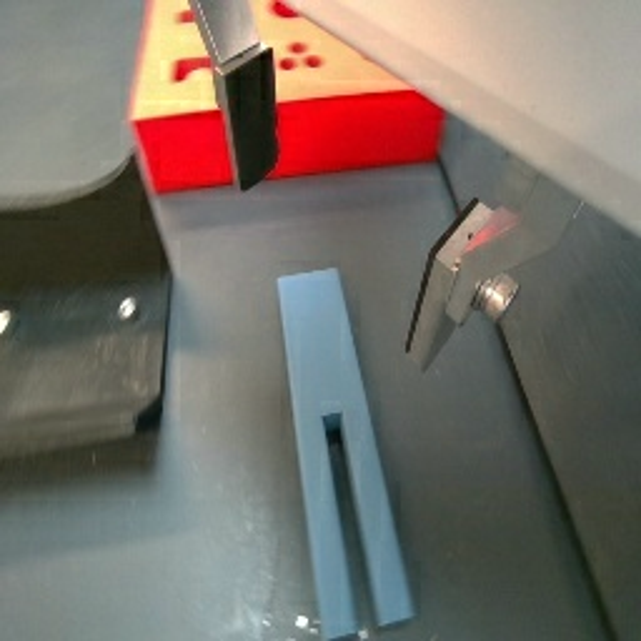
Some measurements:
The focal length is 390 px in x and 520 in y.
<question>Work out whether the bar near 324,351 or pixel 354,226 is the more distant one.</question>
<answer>pixel 354,226</answer>
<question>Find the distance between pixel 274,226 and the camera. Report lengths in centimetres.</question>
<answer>Roughly 28.8 centimetres from the viewpoint.</answer>
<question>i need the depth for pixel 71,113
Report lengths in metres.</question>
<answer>About 0.355 metres from the camera.</answer>
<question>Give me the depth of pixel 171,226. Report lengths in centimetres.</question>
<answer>Pixel 171,226 sits about 28.9 centimetres away.</answer>
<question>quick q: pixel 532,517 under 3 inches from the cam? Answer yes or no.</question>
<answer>no</answer>
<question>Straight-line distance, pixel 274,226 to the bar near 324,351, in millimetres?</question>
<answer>Straight line: 99 millimetres.</answer>
